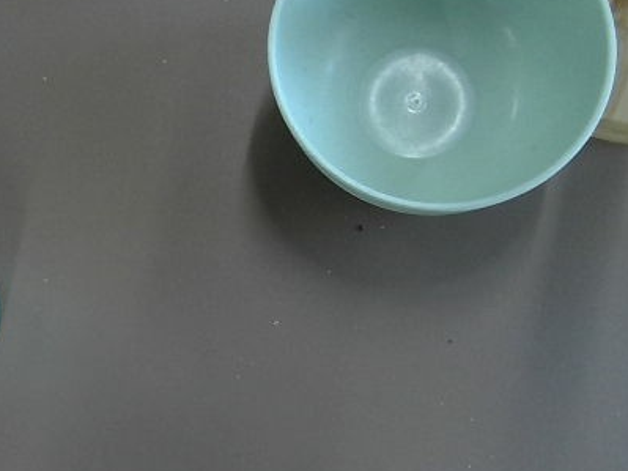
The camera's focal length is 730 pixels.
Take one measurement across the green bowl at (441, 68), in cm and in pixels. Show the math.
Actual span: about 13.2 cm
Opposite edges: (271, 76), (613, 76)
Apparent span = 613 - 271 = 342 px
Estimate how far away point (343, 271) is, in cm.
33.4
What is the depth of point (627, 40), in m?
0.329
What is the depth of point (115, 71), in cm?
35.4
